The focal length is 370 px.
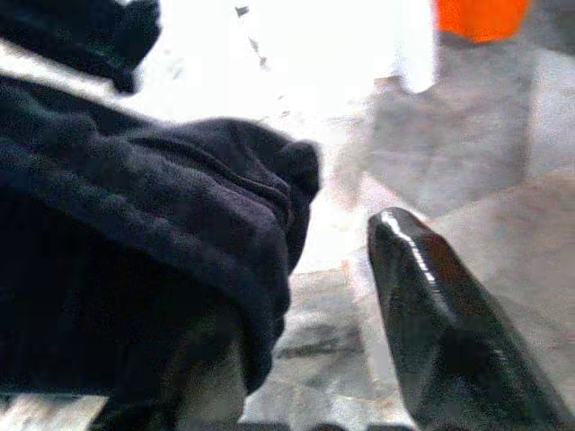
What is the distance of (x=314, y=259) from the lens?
73.9cm

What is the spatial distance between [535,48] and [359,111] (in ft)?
1.345

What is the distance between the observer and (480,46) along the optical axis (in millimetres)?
842

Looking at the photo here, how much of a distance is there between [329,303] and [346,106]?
46.5 cm

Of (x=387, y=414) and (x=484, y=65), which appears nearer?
(x=387, y=414)

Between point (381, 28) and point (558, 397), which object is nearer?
point (558, 397)

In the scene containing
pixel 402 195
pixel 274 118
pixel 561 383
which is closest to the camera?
pixel 561 383

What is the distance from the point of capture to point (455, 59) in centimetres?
84.4

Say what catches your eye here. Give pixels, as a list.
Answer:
- cloth [135, 233]

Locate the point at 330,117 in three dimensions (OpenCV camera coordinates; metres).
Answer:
(0.102, -0.226, 0.868)

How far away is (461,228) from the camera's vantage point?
2.302 ft

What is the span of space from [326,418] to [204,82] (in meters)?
0.898

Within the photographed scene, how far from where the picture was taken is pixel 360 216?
0.749 m

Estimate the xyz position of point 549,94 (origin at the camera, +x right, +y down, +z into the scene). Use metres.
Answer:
(0.562, -0.251, 0.775)

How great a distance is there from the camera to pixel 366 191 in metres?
0.769

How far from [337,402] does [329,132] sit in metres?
0.563

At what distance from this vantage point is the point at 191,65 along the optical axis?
1095mm

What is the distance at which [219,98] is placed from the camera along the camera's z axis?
1000 mm
